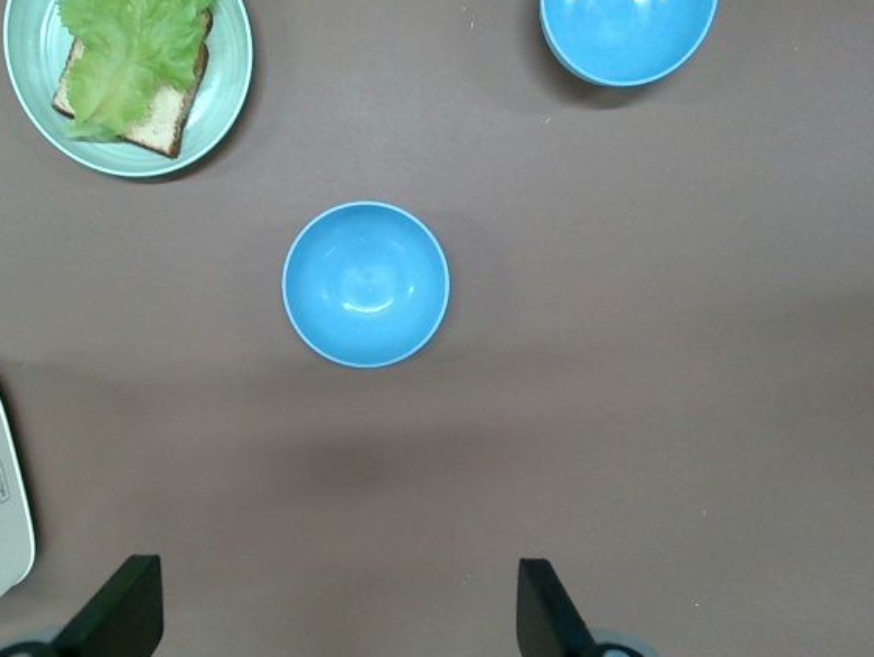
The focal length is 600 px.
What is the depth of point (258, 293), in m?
0.540
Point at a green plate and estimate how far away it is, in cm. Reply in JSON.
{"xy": [36, 36], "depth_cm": 49.0}
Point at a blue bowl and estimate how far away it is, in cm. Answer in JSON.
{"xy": [364, 270], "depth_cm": 52.0}
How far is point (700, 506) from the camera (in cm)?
57.4
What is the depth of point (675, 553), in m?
0.583
